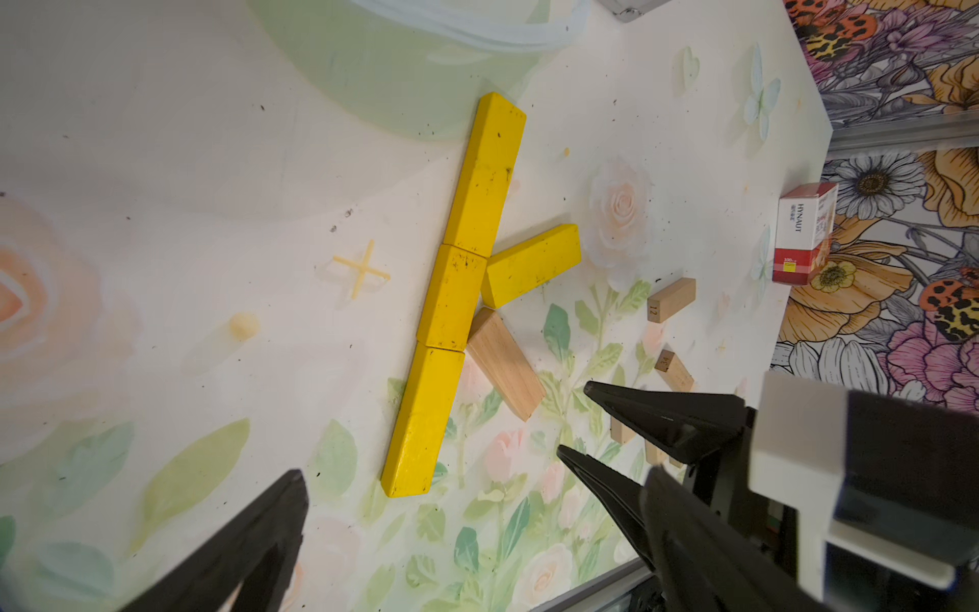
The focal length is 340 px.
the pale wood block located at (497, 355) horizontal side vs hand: Right
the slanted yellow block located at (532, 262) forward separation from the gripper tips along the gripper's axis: 16.8 cm
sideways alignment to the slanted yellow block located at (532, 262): 3.8 cm to the right
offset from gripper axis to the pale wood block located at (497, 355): 1.4 cm to the right; 5.6 cm down
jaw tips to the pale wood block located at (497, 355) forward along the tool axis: 13.6 cm
